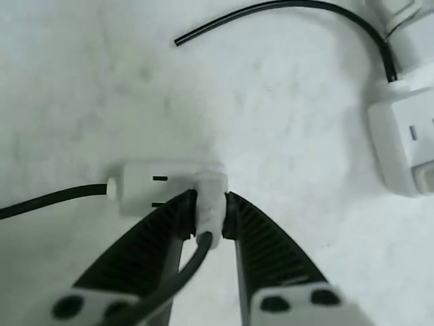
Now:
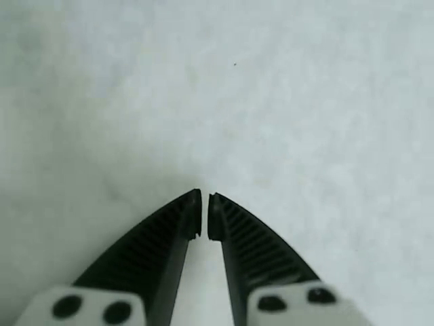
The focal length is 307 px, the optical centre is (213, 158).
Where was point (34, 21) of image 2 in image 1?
hidden
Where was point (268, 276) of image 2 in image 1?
on the gripper
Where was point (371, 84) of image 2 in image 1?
out of view
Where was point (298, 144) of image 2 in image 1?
out of view
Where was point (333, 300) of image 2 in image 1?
on the gripper
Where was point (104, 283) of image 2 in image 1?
on the gripper
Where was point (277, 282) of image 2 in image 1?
on the gripper
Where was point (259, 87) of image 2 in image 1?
out of view
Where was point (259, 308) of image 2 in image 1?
on the gripper
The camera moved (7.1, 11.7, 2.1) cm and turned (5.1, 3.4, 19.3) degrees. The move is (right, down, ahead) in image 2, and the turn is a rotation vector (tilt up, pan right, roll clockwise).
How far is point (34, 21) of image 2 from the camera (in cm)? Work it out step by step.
Match in image 1: hidden, so can't triangulate
Depth by eye ~ 13.3 cm
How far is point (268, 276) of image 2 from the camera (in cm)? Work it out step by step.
Match in image 1: it moves with the camera, so can't triangulate
Depth by eye ~ 8.7 cm
